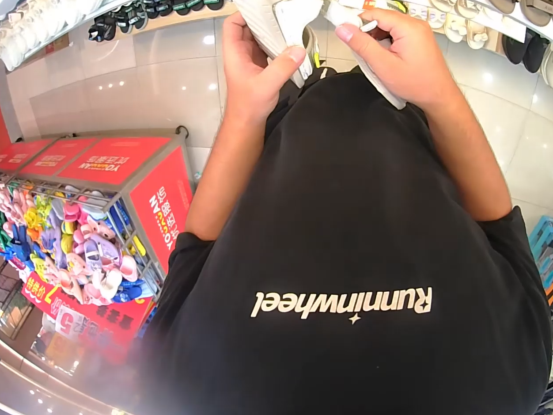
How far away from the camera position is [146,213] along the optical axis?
133.4 centimetres

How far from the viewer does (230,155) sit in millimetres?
309

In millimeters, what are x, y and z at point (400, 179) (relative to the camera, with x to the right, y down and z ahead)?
(104, -24, 212)

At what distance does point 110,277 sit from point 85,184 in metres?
0.514

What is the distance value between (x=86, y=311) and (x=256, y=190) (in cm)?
190.8

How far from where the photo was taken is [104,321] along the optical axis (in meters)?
1.456

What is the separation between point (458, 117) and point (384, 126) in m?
0.084

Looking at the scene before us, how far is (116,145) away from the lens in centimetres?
150.5

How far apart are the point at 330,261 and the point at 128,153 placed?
5.067ft

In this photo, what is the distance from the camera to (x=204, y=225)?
35.9 centimetres

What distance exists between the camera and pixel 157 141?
1500 mm

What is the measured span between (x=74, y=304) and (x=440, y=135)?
217.3 cm

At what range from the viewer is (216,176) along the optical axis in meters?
0.327

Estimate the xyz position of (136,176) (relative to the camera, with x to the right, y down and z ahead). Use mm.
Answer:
(-709, -163, 1238)

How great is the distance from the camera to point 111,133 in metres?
1.675

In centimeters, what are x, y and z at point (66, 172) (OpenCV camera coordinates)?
(-132.7, -23.3, 133.0)

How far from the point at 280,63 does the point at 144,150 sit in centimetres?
140.8

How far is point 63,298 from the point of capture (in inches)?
57.54
